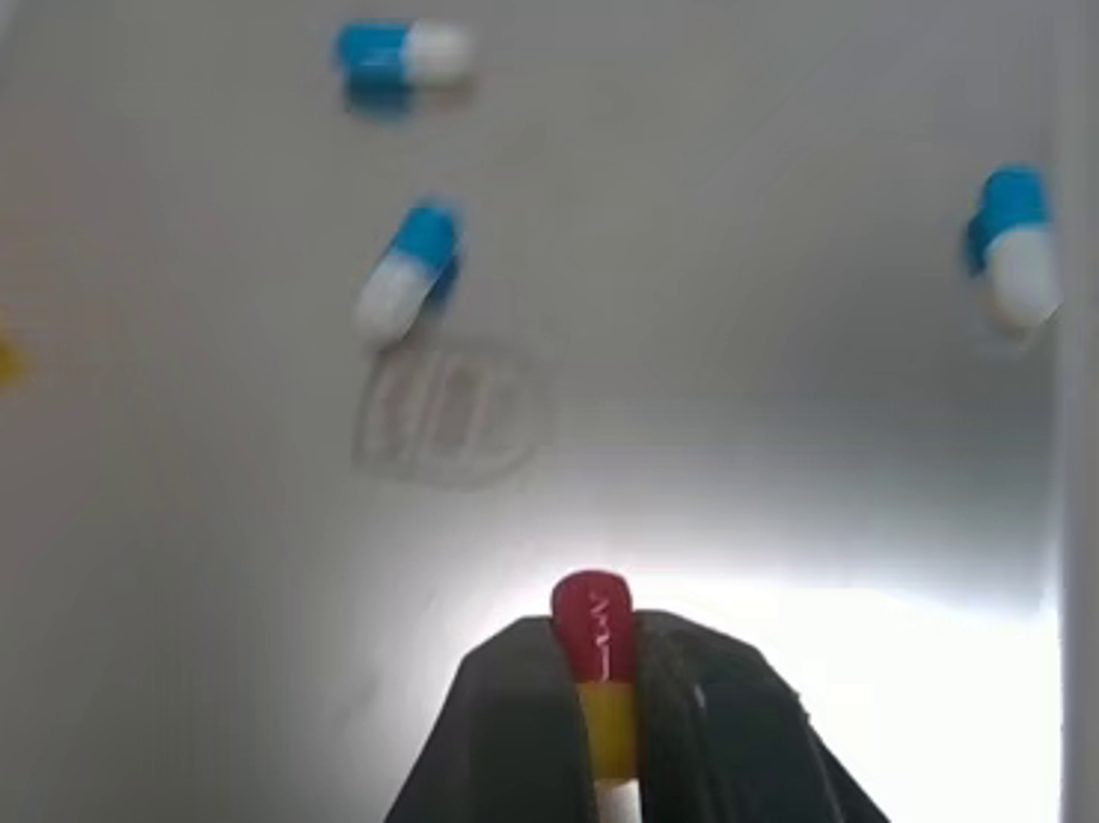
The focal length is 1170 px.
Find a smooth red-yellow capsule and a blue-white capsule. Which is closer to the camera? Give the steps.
Smooth red-yellow capsule: at (595, 598), depth ≈ 11.4 cm
Blue-white capsule: at (378, 51), depth ≈ 16.0 cm
Comparison: 11.4 < 16.0
Closer to the camera: smooth red-yellow capsule
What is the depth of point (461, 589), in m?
0.133
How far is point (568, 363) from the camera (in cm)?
14.5
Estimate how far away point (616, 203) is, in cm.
15.5
